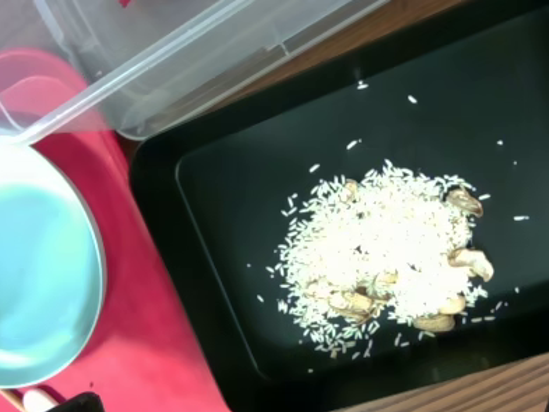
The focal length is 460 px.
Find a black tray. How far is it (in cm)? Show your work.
Pixel: (524, 71)
Opposite edges: (369, 45), (461, 375)
Span in the image = √((461 − 369)² + (375 − 45)²) = 343 px
Actual span ≈ 19.7 cm
Distance = focal length × actual span ÷ span in the image = 460 × 19.7 ÷ 343 = 26.4 cm
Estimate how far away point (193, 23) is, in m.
0.174
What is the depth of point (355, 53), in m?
0.240
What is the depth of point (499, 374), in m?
0.295
